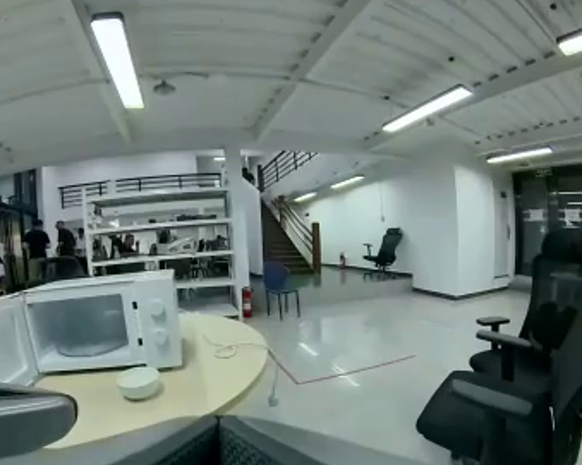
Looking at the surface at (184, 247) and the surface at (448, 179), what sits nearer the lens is the surface at (184, 247).
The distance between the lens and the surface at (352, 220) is 6.21 meters.
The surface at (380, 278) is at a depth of 5.05 meters.
